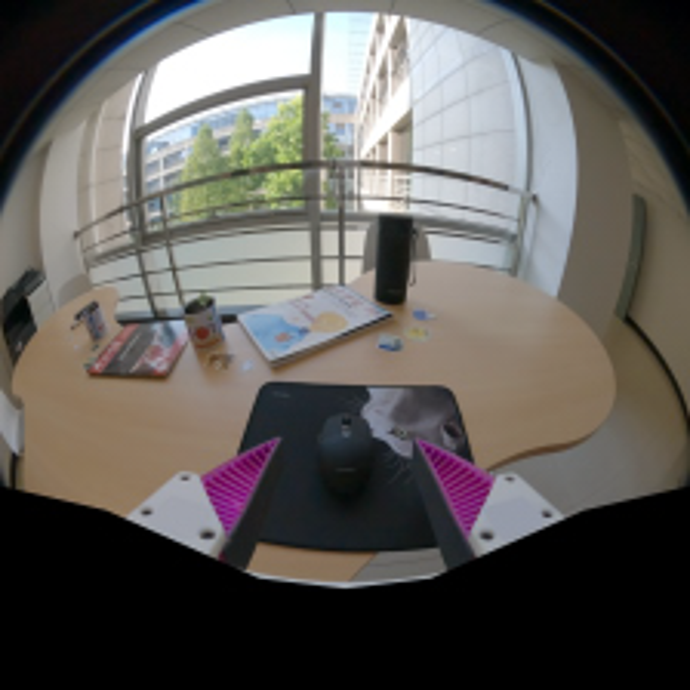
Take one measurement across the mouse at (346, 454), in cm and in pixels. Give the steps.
Physical size ≈ 5.6 cm
Endpoints: (318, 454), (371, 454)
Size in pixels = 371 − 318 = 53 px
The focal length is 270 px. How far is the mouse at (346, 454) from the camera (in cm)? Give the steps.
Distance from the camera = focal length × physical size / size in pixels = 270 × 5.6 / 53 = 28.5 cm
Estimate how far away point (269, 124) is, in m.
1.240
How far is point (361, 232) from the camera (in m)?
1.645
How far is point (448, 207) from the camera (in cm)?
157.6
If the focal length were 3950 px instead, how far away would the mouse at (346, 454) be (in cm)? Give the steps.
Distance from the camera = focal length × physical size / size in pixels = 3950 × 5.6 / 53 = 417.4 cm
